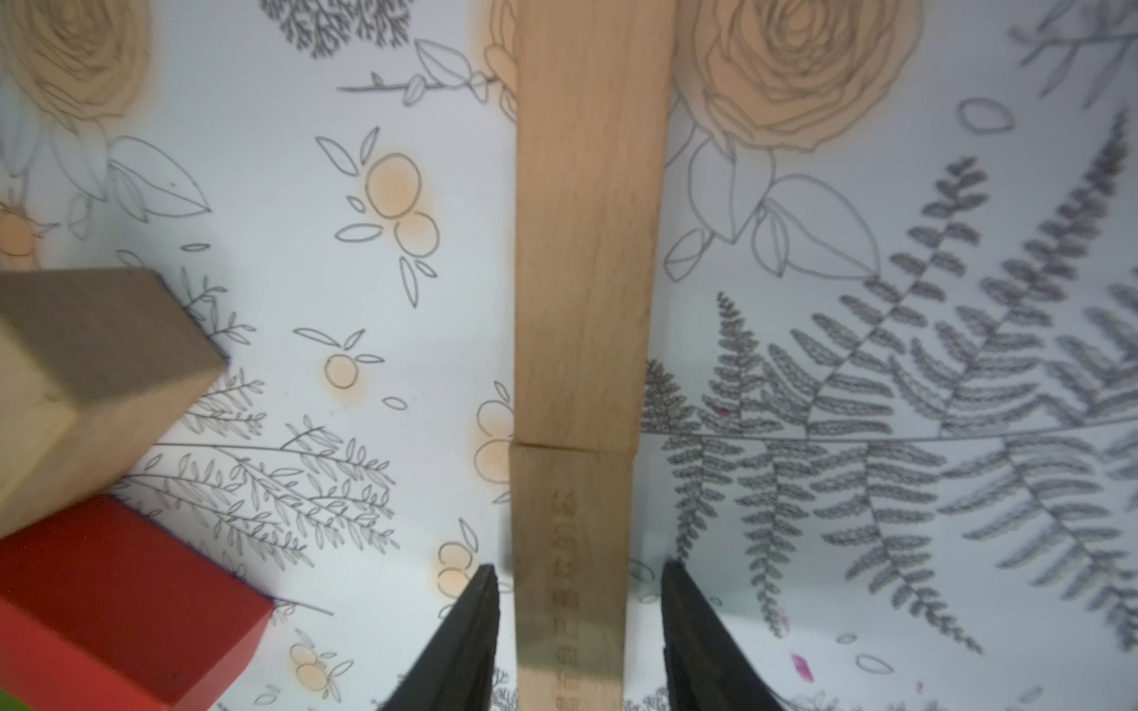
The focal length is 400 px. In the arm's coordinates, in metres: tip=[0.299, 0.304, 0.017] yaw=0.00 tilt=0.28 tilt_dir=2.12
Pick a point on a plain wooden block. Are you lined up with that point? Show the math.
Plain wooden block: pixel (108, 361)
Where the gripper would land: (577, 585)
Error right in the image ≈ -0.093 m
Error up in the image ≈ 0.052 m
Image right, in the arm's axes = (cos(yaw), sin(yaw)) = (cos(0.00), sin(0.00)) = (1.000, 0.000)
Image up, in the arm's axes = (-sin(yaw), cos(yaw)) = (0.000, 1.000)
Move = error right * image right + error up * image up = -0.093 * (1.000, 0.000) + 0.052 * (0.000, 1.000) = (-0.093, 0.052) m
Target = tip + move = (0.299, 0.304) + (-0.093, 0.052) = (0.206, 0.356) m
Length of the move = sqrt((-0.093)^2 + 0.052^2) = 0.107 m
Lined up (within 0.02 m)? 0.107 >= 0.02, so no
